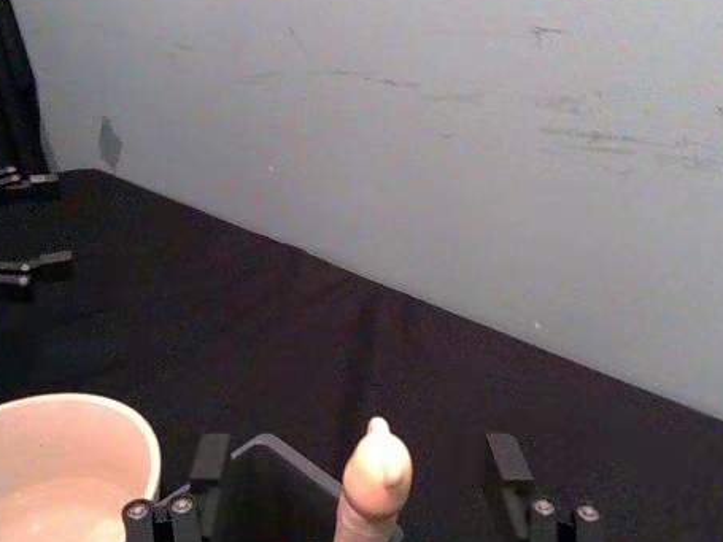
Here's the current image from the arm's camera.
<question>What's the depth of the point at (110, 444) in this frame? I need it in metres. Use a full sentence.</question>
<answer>From where the picture was taken, the point at (110, 444) is about 0.311 metres away.</answer>
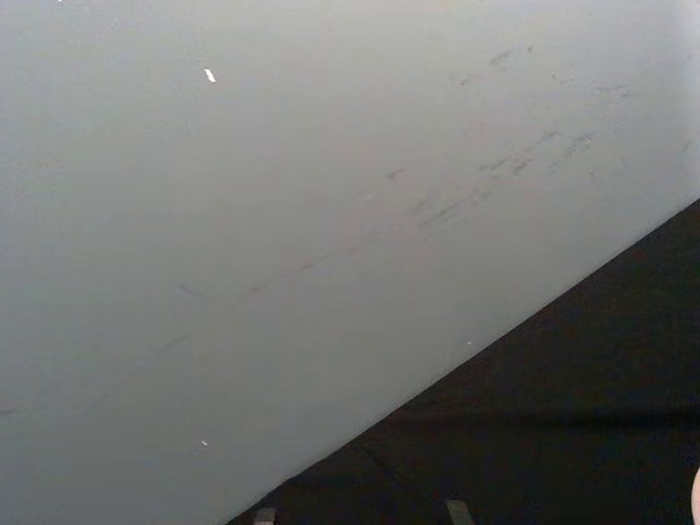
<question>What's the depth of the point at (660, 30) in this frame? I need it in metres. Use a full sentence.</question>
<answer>From where the picture was taken, the point at (660, 30) is about 0.472 metres away.</answer>
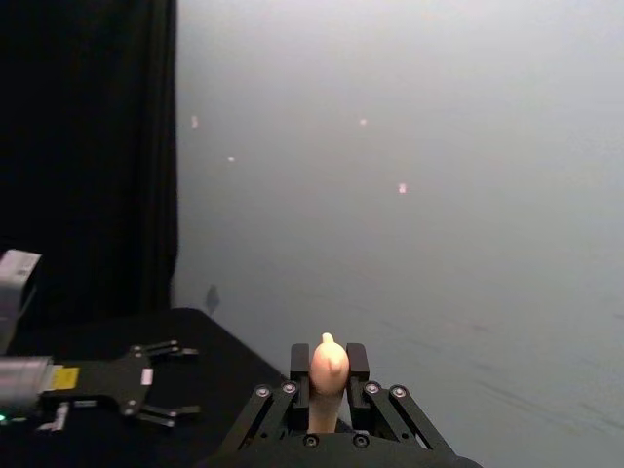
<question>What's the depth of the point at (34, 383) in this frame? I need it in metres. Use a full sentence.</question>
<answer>From where the picture was taken, the point at (34, 383) is about 0.362 metres away.</answer>
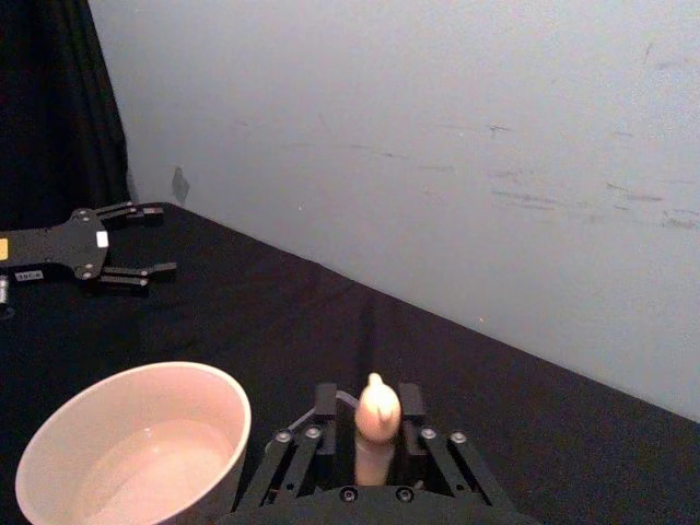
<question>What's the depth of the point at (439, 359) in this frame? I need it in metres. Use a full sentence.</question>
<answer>From where the picture was taken, the point at (439, 359) is about 0.432 metres away.</answer>
